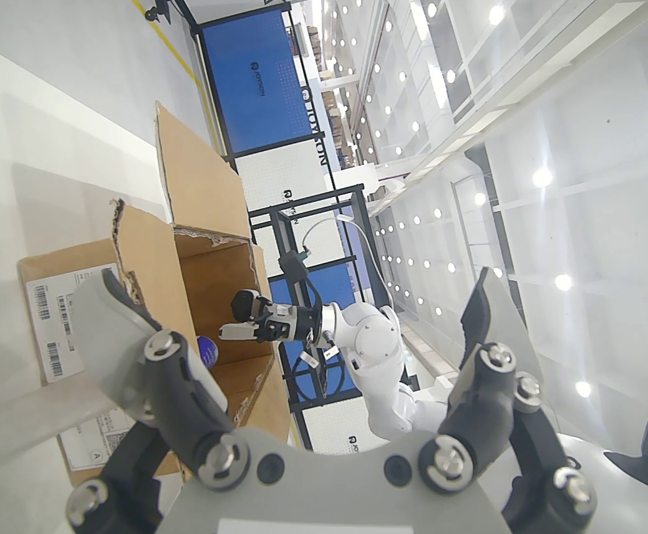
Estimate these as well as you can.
the depth at pixel <388, 385>?
1: 0.51m
2: 0.86m
1

the depth at pixel <517, 258>?
1: 13.46m
2: 5.19m
3: 8.36m
4: 3.22m
2

the depth at pixel <219, 124>?
1: 1.97m
2: 3.32m
3: 0.69m
4: 1.17m
2

the depth at pixel <294, 0>?
1: 1.82m
2: 3.14m
3: 5.42m
4: 9.34m
2

the depth at pixel <305, 163>?
1: 3.37m
2: 6.18m
1

the depth at pixel <402, 114>?
1: 3.14m
2: 4.61m
3: 6.77m
4: 2.14m
3

What distance is pixel <430, 273> from the camera at?
1: 7.66m
2: 4.22m
1

How far is it from pixel <517, 258> over to pixel <305, 163>?
1: 14.20m
2: 7.79m
3: 4.27m
4: 25.89m
3

